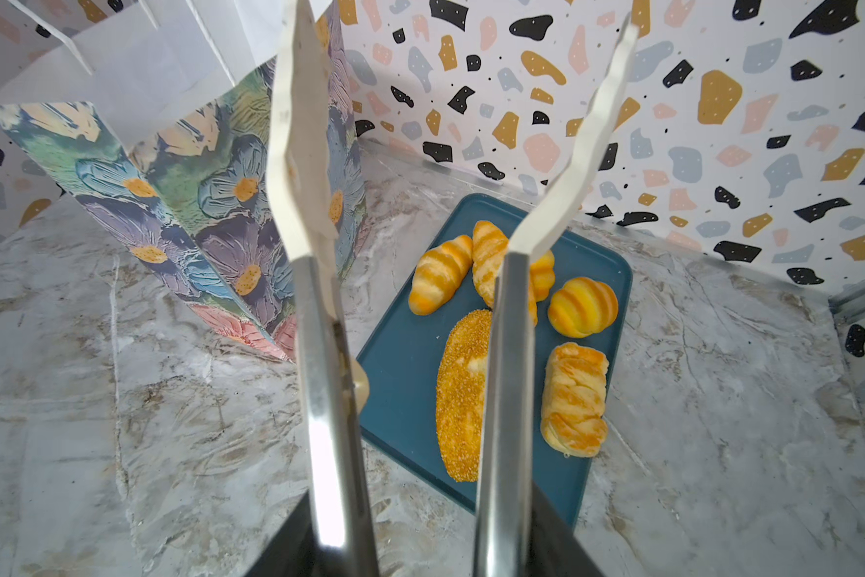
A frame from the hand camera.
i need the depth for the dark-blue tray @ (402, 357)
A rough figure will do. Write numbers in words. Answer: Thirty-nine centimetres
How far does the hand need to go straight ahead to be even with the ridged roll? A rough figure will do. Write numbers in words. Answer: Twenty-eight centimetres
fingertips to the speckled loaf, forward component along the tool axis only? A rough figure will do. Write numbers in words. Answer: Nineteen centimetres
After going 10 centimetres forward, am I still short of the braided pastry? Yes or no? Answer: Yes
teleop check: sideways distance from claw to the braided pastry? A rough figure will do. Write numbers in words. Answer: Right sixteen centimetres
